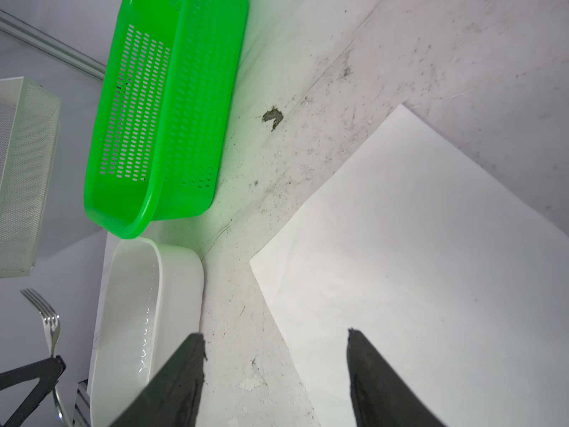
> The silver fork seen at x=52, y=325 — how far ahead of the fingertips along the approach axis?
Approximately 9 cm.
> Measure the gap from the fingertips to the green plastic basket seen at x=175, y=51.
Approximately 25 cm.
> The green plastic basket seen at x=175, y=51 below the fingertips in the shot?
No.
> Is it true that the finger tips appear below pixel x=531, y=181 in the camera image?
Yes.
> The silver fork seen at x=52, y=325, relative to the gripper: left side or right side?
Left.
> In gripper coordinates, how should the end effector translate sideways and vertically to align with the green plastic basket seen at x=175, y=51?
9 cm left / 11 cm up.
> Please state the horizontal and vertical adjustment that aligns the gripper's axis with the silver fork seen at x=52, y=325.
21 cm left / 11 cm down.
